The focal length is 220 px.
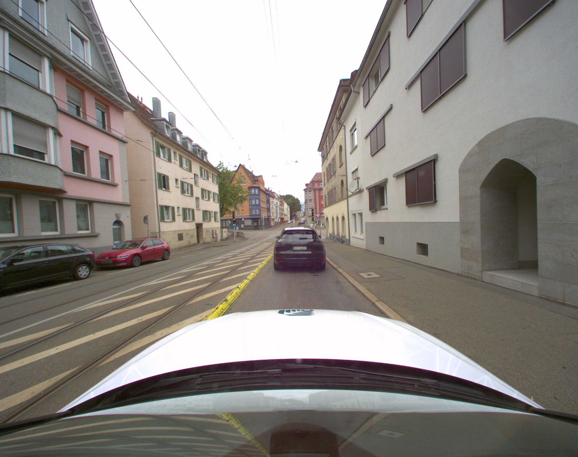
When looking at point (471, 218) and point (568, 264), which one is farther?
point (471, 218)

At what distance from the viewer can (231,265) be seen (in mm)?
9552

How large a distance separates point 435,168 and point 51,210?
58.8ft

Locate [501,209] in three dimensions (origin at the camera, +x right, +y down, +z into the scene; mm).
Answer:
(4795, -410, 4983)

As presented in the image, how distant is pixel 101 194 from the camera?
13718 mm

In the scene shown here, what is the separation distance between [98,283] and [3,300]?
1919 millimetres

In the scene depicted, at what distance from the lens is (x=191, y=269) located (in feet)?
29.8

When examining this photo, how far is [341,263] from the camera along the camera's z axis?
914 cm

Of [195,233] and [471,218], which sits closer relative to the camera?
[471,218]

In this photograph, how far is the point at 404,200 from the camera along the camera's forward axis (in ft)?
27.5

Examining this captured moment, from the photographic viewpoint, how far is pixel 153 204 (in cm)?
1883

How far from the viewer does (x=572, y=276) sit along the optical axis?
333 cm

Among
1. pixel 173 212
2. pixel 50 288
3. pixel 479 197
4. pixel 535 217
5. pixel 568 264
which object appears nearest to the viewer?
pixel 568 264

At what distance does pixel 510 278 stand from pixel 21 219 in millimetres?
17447

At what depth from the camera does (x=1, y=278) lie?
6079mm

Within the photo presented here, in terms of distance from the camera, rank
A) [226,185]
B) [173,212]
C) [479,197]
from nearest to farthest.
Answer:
[479,197] < [173,212] < [226,185]

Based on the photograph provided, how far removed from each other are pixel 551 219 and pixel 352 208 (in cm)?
1278

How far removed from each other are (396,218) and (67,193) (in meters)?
16.7

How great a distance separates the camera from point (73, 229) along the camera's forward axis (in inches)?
466

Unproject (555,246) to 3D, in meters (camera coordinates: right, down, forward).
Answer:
(4.29, 0.31, 3.54)

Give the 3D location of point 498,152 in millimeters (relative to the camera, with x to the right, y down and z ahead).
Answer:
(4196, -1496, 4410)

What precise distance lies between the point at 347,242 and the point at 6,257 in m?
18.0

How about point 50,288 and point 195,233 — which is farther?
point 195,233
